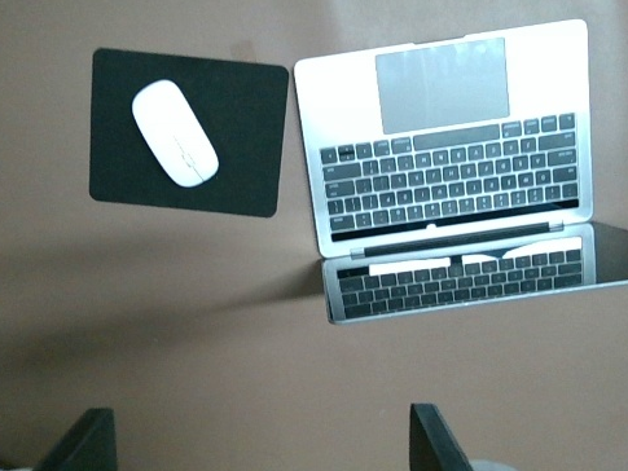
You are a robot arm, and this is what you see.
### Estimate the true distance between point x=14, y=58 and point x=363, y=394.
Approx. 53.2 cm

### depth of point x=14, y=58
Approx. 50.8 cm

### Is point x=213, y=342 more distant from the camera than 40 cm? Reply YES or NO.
YES

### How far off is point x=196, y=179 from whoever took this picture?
Approx. 52.4 cm

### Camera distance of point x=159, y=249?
Approx. 55.3 cm

